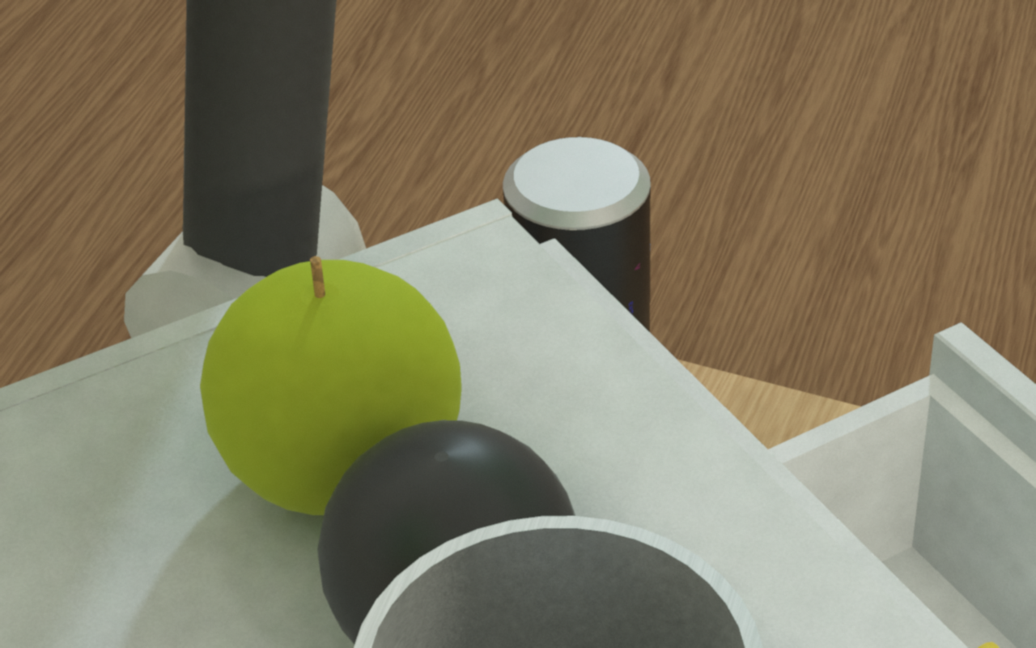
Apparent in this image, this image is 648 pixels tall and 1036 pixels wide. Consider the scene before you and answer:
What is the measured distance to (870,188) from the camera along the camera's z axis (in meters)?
2.020

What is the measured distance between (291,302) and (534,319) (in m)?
0.097

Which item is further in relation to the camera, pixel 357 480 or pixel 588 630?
pixel 357 480

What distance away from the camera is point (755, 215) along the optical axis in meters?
1.994

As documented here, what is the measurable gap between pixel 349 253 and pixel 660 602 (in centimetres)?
36.0

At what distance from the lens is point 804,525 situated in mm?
494

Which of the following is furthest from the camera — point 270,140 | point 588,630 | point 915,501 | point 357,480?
point 915,501

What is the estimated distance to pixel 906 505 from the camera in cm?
75.5

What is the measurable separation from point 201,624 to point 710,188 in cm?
158.7

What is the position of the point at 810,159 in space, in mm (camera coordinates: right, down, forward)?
(288, -162, 2060)

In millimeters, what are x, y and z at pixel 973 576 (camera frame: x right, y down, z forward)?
(161, 89, 742)

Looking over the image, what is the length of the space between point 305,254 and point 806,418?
24.8cm

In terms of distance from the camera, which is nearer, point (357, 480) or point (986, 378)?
point (357, 480)

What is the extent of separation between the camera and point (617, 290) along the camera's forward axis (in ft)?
2.479

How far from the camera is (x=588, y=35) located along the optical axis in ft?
7.376

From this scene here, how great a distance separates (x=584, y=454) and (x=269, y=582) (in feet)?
0.277

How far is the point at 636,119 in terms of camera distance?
6.968ft

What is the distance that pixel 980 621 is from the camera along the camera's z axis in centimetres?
74.3

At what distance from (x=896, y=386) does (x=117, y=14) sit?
1008 millimetres

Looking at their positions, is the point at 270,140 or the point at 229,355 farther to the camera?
the point at 270,140

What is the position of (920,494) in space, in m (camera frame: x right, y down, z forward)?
(0.145, 0.061, 0.754)

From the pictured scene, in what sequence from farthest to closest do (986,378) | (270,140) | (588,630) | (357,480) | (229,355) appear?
1. (986,378)
2. (270,140)
3. (229,355)
4. (357,480)
5. (588,630)

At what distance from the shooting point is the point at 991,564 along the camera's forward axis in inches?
28.68
